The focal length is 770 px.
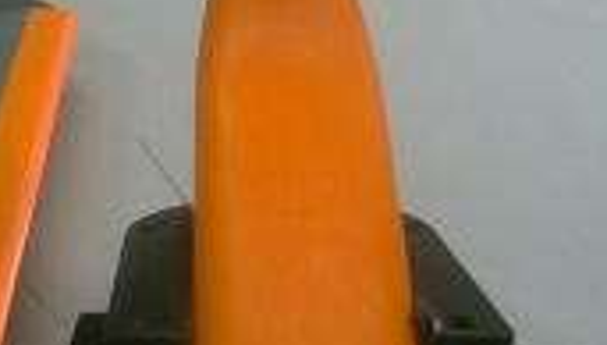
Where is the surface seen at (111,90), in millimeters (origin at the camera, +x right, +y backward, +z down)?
(-72, -284, -30)

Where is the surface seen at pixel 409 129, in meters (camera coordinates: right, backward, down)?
(0.035, -0.270, -0.014)

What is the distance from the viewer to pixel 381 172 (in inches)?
3.52

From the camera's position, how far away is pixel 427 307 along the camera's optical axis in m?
0.082

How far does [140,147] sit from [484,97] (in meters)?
0.121

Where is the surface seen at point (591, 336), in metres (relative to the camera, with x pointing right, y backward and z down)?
(0.077, -0.217, 0.045)

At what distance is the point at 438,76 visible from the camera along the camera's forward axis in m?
0.289

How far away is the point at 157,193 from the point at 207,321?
0.177 m

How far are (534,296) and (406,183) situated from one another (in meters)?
0.054

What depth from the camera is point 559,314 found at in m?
0.222

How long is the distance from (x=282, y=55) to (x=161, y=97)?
0.632 ft

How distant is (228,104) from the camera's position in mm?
92

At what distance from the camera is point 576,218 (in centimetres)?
24.5

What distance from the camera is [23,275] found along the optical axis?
0.740ft

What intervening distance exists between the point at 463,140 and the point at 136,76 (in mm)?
120

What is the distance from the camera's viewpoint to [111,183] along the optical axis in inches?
9.98

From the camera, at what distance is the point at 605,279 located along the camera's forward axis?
230 millimetres
